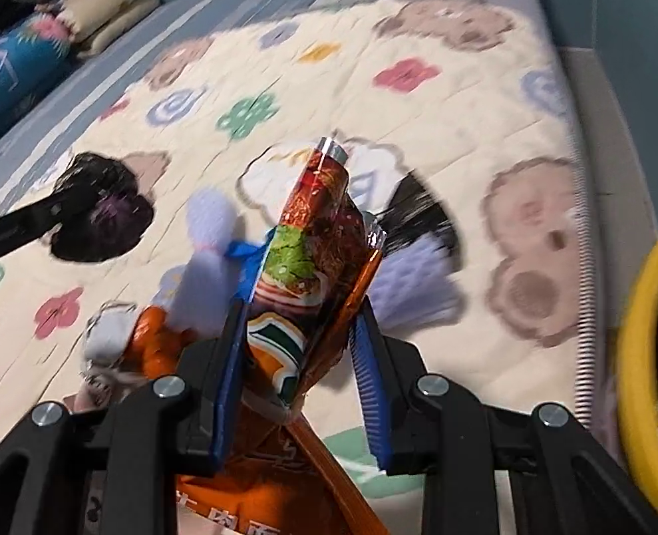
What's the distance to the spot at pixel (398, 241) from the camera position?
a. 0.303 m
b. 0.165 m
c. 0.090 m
a.

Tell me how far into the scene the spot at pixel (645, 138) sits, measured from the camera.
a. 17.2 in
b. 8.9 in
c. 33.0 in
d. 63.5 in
c.

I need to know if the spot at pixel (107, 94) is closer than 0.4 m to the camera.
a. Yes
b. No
b.

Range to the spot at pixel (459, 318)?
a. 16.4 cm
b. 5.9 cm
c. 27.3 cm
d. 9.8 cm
c.

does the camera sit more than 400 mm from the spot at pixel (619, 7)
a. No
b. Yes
b.

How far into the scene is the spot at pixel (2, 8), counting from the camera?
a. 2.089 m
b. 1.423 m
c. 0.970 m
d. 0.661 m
c.

